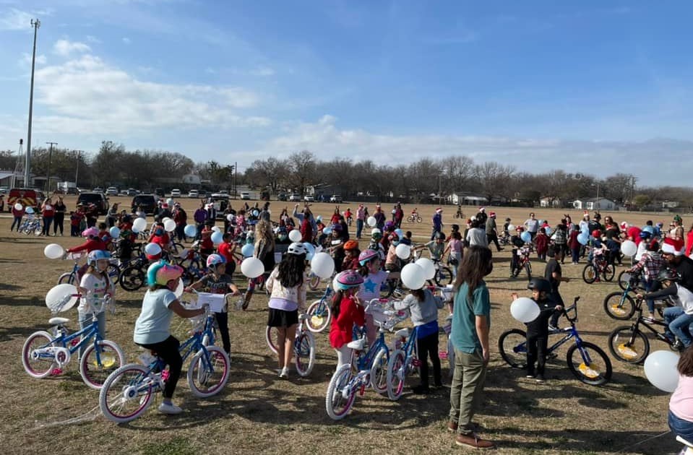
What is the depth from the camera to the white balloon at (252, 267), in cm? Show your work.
Edges: (240, 267), (264, 267)
True size across the line of sight ~ 35.8 cm
Size in pixels = 264 - 240 = 24 px
Focal length ~ 450 px
Depth = focal length * true size / size in pixels = 450 * 35.8 / 24 = 671.2 cm
